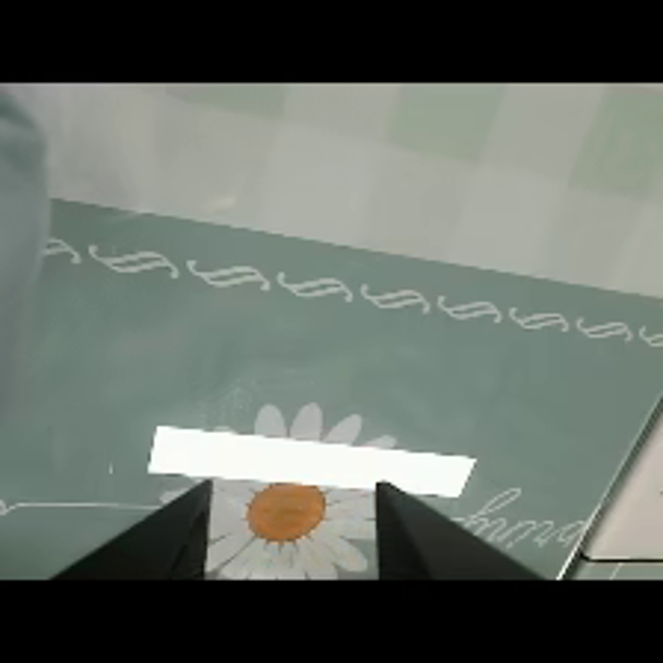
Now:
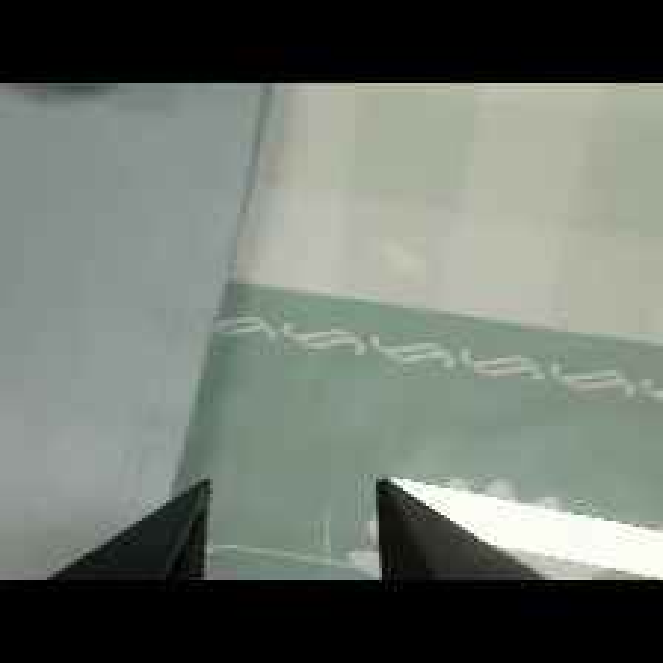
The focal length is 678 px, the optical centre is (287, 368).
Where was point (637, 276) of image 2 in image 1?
[429, 200]
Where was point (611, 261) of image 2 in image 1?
[408, 186]
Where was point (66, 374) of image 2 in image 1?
out of view
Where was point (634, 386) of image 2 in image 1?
[427, 303]
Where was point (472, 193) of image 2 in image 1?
[284, 115]
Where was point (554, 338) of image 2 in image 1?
[361, 261]
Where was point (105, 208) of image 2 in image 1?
out of view
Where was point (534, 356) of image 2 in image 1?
[343, 279]
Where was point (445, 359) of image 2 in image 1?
[262, 286]
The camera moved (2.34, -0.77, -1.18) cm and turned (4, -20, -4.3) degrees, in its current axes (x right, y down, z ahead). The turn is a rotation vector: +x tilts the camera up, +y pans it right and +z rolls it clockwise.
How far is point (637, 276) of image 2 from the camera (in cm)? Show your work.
In image 1: (429, 200)
Lens distortion: small
Corrected for the turn = (429, 200) rotated by (-4, 20, 4.3) degrees = (716, 250)
Parallax in x = 716 − 637 = 79 px
Pixels from centre = 716 − 287 = 429 px
Depth = (focal length × move right − pixels from centre × move ahead) / parallax = (678 × 2.34 − 429 × (-1.18)) / 79 = (1586.52 − (-506.22)) / 79 = 2092.74 / 79 = 26.5 cm
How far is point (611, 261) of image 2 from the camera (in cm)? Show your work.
In image 1: (408, 186)
Lens distortion: small
Corrected for the turn = (408, 186) rotated by (-4, 20, 4.3) degrees = (690, 235)
Parallax in x = 690 − 611 = 79 px
Pixels from centre = 690 − 287 = 403 px
Depth = (focal length × move right − pixels from centre × move ahead) / parallax = (678 × 2.34 − 403 × (-1.18)) / 79 = (1586.52 − (-475.54)) / 79 = 2062.06 / 79 = 26.1 cm
